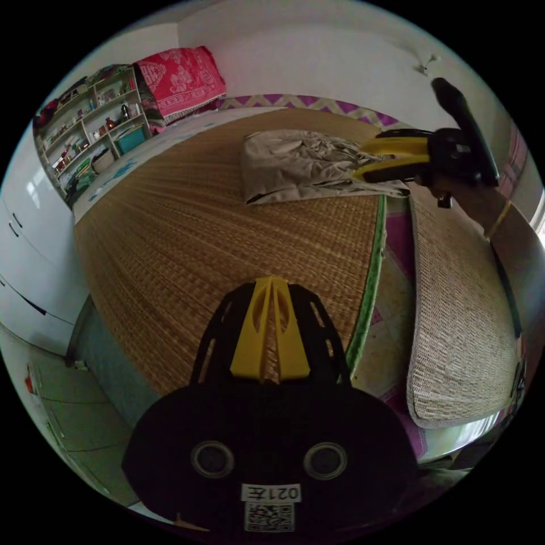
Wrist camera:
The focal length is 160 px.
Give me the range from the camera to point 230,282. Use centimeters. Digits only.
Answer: 18.8
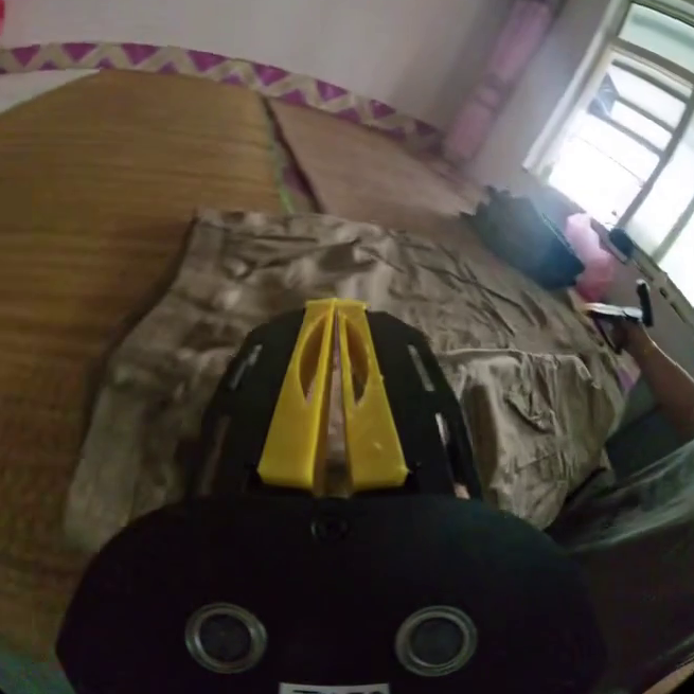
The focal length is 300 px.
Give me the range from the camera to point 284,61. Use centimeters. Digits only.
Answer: 126.4
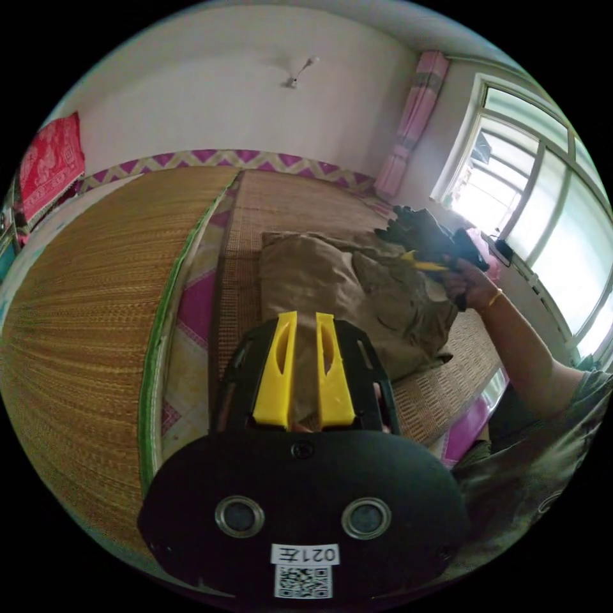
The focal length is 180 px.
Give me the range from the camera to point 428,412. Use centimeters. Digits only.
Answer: 28.8
